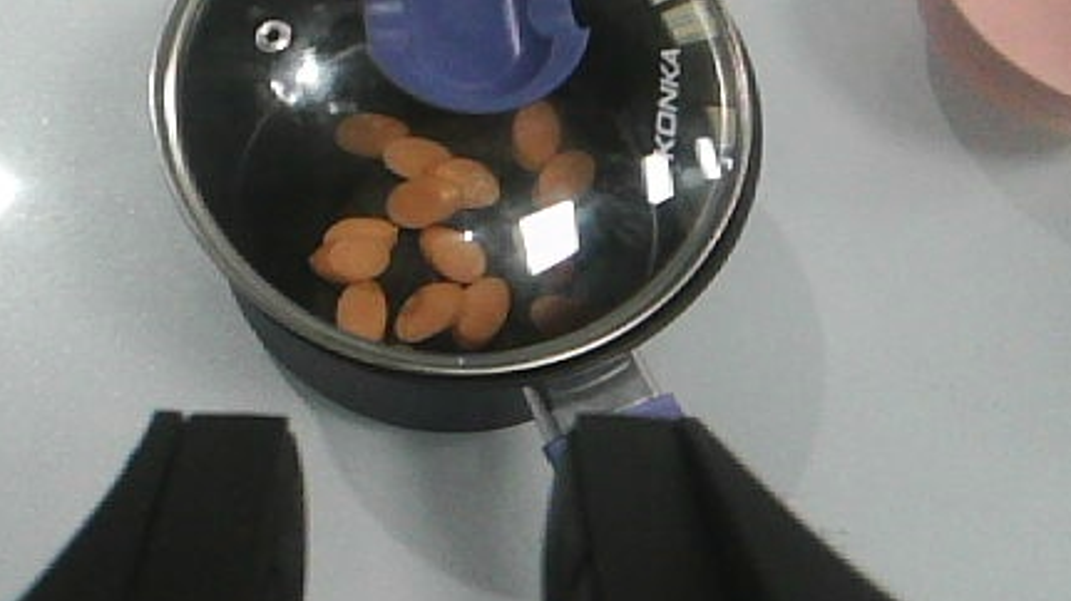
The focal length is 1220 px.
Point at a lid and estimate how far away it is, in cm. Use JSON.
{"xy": [453, 93], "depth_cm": 31.0}
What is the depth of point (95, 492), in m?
0.40
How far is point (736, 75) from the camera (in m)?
0.36
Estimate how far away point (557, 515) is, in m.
0.12
